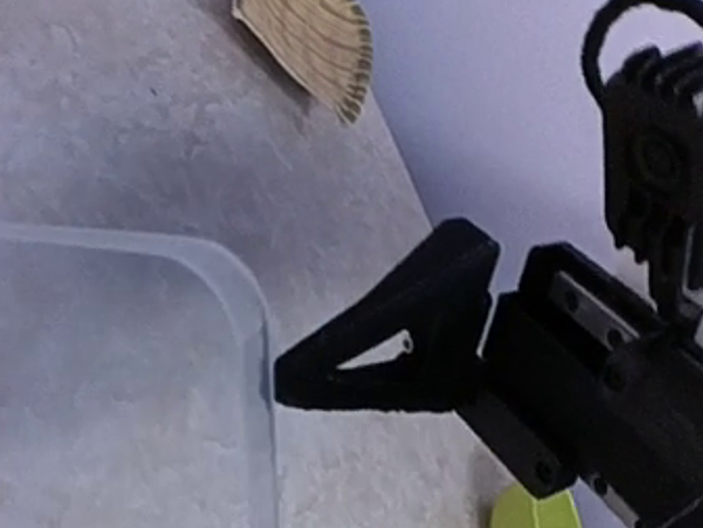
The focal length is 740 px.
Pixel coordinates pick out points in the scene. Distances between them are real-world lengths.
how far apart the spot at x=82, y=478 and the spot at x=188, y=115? 23.8 centimeters.
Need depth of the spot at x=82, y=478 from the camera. 25.4 centimeters.
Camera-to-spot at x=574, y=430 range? 20.6 centimeters.
